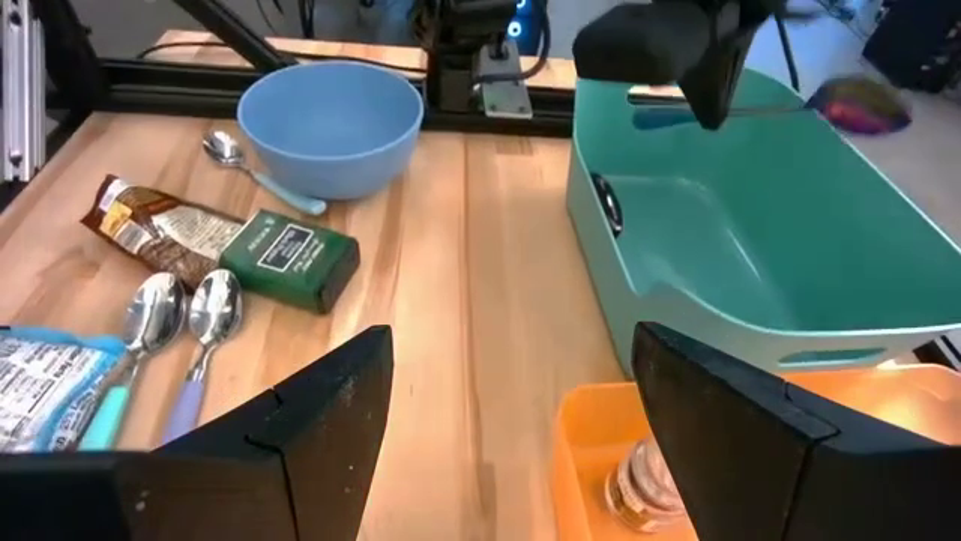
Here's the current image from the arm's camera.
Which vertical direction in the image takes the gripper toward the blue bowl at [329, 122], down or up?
Up
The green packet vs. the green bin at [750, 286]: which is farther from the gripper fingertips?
The green bin
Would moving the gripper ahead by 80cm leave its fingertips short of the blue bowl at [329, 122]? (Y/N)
N
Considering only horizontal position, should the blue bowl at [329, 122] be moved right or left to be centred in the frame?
Right
